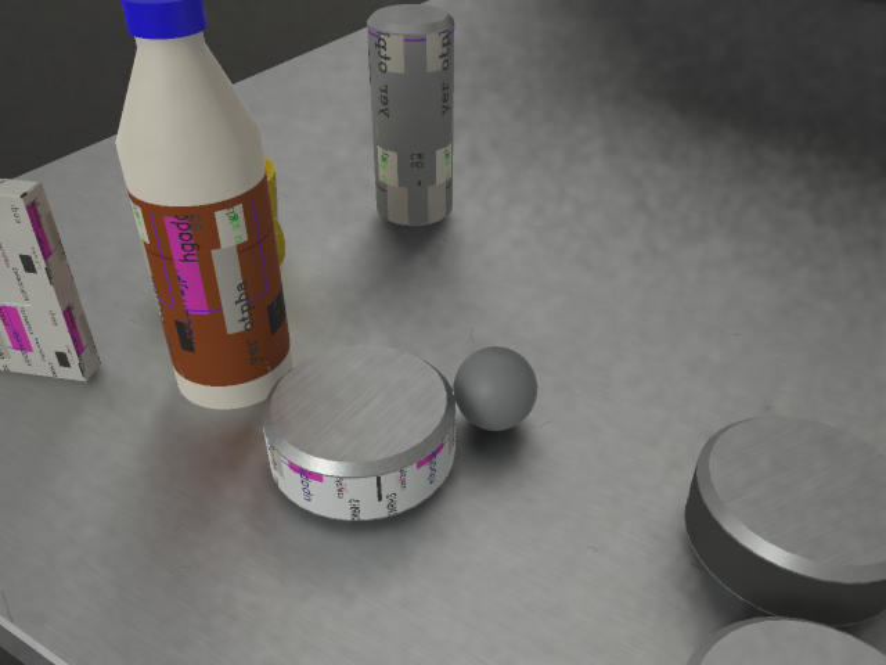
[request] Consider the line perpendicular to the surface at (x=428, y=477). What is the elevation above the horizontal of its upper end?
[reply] About 0 deg
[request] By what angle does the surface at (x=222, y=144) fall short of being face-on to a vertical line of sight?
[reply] About 66 deg
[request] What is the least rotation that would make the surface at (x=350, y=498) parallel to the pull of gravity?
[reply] About 0 deg
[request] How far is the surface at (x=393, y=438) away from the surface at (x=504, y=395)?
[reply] About 6 centimetres
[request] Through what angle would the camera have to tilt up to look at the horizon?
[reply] About 37 deg
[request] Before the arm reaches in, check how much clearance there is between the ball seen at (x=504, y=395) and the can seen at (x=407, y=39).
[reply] About 17 centimetres
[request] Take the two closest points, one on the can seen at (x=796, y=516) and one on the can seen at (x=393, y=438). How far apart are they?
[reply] About 10 centimetres
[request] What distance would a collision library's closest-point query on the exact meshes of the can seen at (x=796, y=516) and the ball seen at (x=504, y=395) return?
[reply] About 8 centimetres
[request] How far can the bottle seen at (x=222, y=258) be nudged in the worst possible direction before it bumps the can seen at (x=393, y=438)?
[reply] About 2 centimetres
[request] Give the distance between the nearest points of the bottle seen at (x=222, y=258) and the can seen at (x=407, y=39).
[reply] About 14 centimetres
